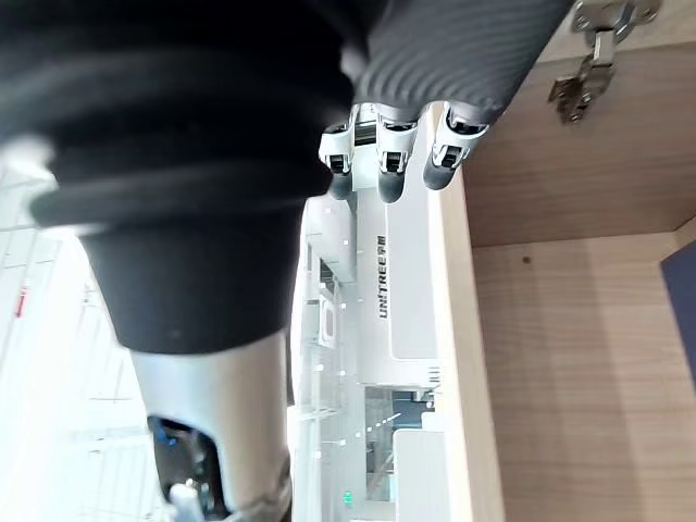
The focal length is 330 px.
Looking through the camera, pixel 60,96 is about 1.8 inches away.
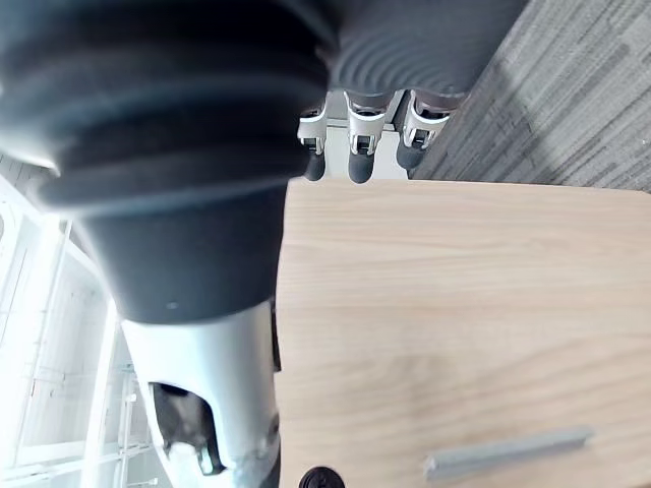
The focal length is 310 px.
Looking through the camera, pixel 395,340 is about 15.7 inches away.
